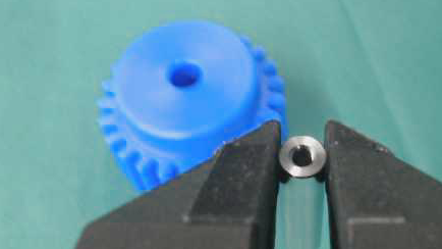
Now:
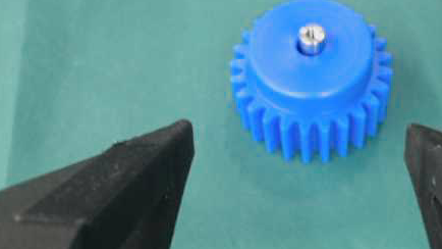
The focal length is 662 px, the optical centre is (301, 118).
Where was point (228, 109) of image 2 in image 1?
[107, 157]
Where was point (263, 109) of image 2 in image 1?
[136, 155]
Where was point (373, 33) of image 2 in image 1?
[260, 56]
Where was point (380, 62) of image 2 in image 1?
[270, 88]
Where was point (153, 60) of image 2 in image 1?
[19, 108]
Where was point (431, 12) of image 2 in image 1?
[329, 27]
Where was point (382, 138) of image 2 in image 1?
hidden
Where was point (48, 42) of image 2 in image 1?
out of view
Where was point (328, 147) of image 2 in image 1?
hidden
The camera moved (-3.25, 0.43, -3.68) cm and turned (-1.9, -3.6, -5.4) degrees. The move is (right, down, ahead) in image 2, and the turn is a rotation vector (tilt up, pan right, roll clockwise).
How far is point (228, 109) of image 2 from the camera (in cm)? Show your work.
Same point in image 1: (107, 157)
Lens distortion: small
With the camera's turn undone = (107, 157) rotated by (1.9, 3.6, 5.4) degrees = (150, 118)
Parallax in x = 150 - 228 = -78 px
Pixels from centre = 150 - 301 = -151 px
Depth = (focal length * move right - pixels from centre * move ahead) / parallax = (662 * (-3.25) - (-151) * (-3.68)) / (-78) = (-2151.5 - 555.68) / (-78) = -2707.18 / (-78) = 34.7 cm
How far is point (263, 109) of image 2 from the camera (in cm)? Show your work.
Same point in image 1: (136, 155)
Lens distortion: small
With the camera's turn undone = (136, 155) rotated by (1.9, 3.6, 5.4) degrees = (178, 119)
Parallax in x = 178 - 263 = -85 px
Pixels from centre = 178 - 301 = -123 px
Depth = (focal length * move right - pixels from centre * move ahead) / parallax = (662 * (-3.25) - (-123) * (-3.68)) / (-85) = (-2151.5 - 452.64) / (-85) = -2604.14 / (-85) = 30.6 cm
